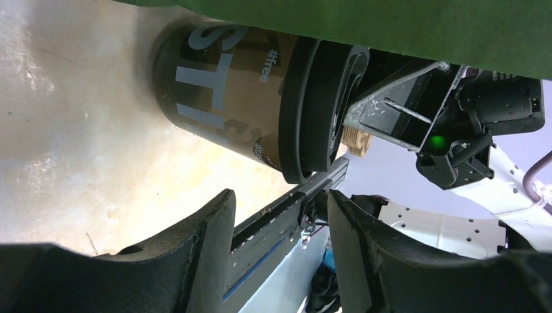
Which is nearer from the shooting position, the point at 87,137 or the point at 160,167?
the point at 87,137

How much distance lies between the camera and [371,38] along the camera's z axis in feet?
0.254

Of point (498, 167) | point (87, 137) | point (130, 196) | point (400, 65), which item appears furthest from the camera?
point (498, 167)

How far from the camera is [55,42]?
11.9cm

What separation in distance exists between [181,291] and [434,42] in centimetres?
9.0

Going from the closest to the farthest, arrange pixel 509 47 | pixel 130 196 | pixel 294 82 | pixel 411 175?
1. pixel 509 47
2. pixel 294 82
3. pixel 130 196
4. pixel 411 175

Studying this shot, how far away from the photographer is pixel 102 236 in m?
0.169

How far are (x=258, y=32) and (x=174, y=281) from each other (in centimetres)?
11.6

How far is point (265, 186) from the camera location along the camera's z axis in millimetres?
372

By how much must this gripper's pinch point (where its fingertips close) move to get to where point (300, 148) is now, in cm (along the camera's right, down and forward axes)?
(1.0, -2.3, -1.2)

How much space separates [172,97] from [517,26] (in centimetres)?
15.1

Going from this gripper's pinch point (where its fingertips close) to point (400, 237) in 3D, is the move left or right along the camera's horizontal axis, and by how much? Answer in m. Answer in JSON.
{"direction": "right", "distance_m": 0.036}

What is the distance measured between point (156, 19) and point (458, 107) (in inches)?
11.14

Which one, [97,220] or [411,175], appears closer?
[97,220]

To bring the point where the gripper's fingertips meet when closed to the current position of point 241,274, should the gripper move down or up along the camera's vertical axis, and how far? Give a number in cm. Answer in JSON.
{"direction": "down", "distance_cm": 13.9}

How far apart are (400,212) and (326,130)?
0.466 meters

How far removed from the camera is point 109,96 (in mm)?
147

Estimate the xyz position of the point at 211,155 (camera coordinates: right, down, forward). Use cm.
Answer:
(-6.0, -0.1, 24.5)

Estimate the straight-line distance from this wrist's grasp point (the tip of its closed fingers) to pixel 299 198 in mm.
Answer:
383

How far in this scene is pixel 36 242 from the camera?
136mm

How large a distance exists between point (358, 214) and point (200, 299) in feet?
0.201

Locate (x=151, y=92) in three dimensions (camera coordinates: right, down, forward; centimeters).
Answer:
(-7.9, -3.9, 17.0)

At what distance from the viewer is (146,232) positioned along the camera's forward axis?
0.660 ft

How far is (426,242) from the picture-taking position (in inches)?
18.94

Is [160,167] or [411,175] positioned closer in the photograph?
[160,167]

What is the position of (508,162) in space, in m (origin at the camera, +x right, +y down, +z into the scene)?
(0.275, 0.007, 0.336)

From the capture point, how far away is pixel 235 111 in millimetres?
140
